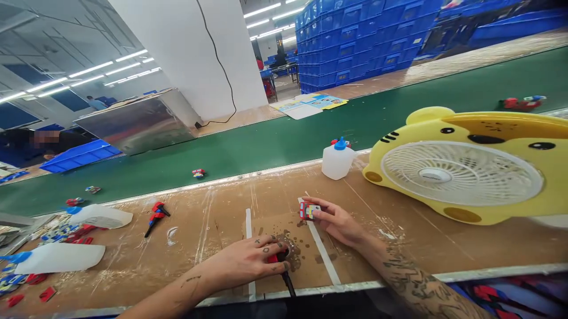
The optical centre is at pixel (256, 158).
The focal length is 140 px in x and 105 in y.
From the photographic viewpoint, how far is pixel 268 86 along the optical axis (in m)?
3.443

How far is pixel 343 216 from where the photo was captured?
0.954 ft

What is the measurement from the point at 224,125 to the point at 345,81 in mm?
1206

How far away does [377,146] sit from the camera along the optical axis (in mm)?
340

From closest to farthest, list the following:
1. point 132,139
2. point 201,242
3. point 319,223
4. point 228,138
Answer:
point 319,223, point 201,242, point 228,138, point 132,139

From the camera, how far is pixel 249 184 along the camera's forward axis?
536 millimetres

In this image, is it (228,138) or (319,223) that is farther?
(228,138)

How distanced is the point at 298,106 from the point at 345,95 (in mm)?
333

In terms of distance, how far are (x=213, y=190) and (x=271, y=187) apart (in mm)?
239

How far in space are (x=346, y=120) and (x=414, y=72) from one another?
0.923 m

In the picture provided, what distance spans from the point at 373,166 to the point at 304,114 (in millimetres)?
692

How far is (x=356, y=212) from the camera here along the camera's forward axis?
1.222ft

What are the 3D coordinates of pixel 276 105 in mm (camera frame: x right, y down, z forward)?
(163, -579, 1153)

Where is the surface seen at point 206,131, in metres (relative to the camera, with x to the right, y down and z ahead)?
(-0.403, -0.287, 1.110)

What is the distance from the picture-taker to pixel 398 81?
0.995 meters

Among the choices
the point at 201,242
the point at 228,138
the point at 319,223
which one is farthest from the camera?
the point at 228,138

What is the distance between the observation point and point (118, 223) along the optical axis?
0.516 m

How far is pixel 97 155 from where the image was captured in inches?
48.02

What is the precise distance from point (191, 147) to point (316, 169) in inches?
32.65

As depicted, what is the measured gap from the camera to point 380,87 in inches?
37.96

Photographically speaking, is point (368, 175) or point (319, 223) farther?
point (368, 175)

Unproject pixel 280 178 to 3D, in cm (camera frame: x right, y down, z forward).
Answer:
(8.7, 9.9, 52.7)

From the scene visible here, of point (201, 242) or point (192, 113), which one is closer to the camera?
point (201, 242)
